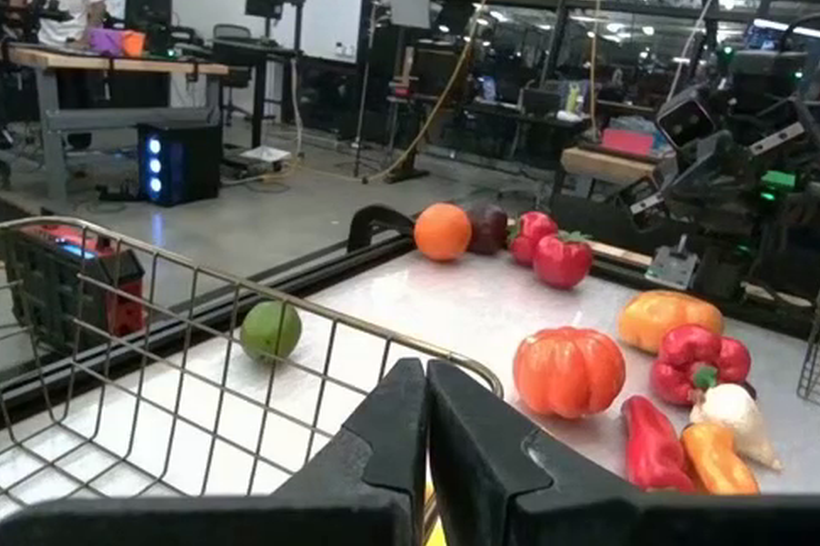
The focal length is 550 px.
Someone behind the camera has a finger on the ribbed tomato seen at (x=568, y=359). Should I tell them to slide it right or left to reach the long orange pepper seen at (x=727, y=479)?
Right
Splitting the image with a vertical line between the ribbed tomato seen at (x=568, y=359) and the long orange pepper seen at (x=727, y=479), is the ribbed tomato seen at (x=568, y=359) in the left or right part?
Left
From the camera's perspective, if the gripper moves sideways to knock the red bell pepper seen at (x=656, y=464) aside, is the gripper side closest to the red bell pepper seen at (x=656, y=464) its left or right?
Right
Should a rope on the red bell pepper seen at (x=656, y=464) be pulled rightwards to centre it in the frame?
No
